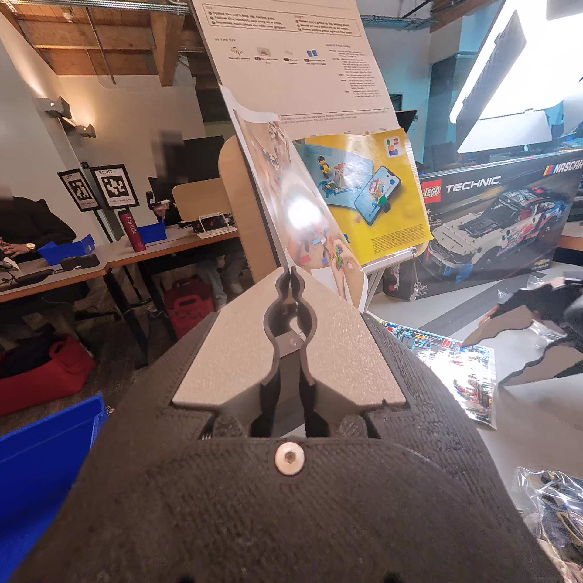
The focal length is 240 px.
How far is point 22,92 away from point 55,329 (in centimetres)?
318.7

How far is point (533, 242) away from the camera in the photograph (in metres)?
0.56

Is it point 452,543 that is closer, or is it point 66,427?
point 452,543

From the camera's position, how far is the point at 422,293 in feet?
1.85

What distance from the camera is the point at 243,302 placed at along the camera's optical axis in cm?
10.2

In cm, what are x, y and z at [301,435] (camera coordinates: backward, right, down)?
(-32.3, 1.3, 19.0)

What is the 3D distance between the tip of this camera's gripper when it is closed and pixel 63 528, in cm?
12.9

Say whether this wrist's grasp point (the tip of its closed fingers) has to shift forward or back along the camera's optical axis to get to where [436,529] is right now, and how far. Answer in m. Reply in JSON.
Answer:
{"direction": "back", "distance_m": 0.111}

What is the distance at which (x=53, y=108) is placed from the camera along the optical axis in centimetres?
317.6

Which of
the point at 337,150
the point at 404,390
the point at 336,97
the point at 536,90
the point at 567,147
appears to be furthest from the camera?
the point at 567,147

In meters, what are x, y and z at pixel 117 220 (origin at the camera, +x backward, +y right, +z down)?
(-4.966, -3.529, -1.439)

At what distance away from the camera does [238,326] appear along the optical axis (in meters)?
0.09

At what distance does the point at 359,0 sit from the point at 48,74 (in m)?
5.10

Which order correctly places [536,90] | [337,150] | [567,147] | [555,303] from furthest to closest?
1. [567,147]
2. [536,90]
3. [337,150]
4. [555,303]

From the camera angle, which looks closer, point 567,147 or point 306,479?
point 306,479

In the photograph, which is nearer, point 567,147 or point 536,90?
point 536,90

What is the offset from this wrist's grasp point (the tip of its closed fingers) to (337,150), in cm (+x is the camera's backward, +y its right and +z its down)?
(-20.2, 6.7, -19.0)

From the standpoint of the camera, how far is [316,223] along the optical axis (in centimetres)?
30.0

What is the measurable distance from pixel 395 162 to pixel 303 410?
418 mm

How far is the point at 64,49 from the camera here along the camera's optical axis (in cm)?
450.1

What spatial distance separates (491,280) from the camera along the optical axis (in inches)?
23.23

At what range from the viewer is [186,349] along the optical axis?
0.08 meters

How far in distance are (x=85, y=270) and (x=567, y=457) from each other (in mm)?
1681

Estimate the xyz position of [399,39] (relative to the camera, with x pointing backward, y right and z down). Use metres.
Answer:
(-4.454, 1.971, -4.598)

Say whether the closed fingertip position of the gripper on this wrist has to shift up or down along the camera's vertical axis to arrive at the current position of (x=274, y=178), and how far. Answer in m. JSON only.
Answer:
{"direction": "up", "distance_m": 0.120}

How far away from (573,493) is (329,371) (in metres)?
0.31

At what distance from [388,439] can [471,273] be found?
0.65 m
